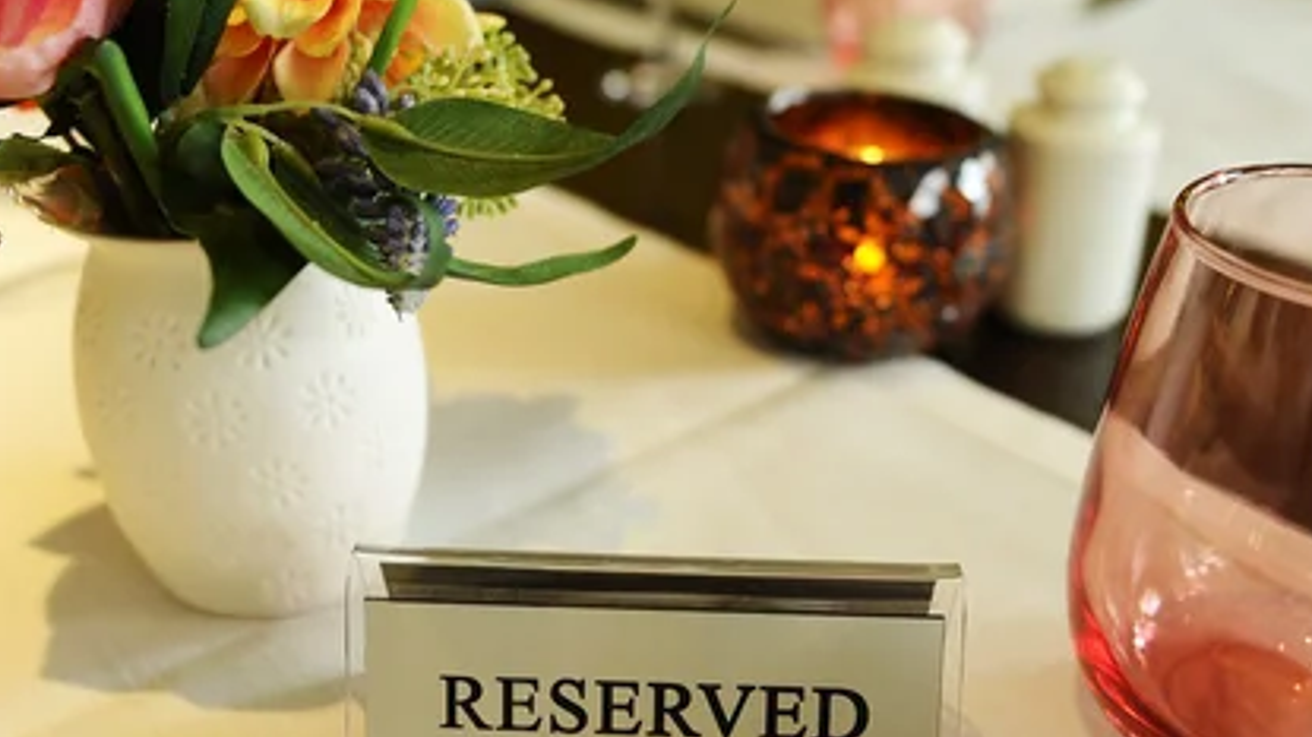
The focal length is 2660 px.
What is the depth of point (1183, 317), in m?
0.538
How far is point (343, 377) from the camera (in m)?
0.593
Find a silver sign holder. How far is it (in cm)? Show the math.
Location: (659, 691)
Opposite edges: (349, 678), (956, 703)
Apparent size = √((956 − 349)² + (703 − 678)²) = 608 px
True size ≈ 12.6 cm
Depth = focal length × true size ÷ apparent size = 2660 × 12.6 ÷ 608 = 55.1 cm
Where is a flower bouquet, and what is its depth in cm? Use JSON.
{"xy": [169, 26], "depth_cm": 54.4}
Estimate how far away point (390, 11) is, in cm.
55.8
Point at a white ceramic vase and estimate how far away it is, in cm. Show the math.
Location: (248, 428)
Opposite edges: (83, 270), (396, 542)
Apparent size = √((396 − 83)² + (542 − 270)²) = 415 px
True size ≈ 9.2 cm
Depth = focal length × true size ÷ apparent size = 2660 × 9.2 ÷ 415 = 59.0 cm
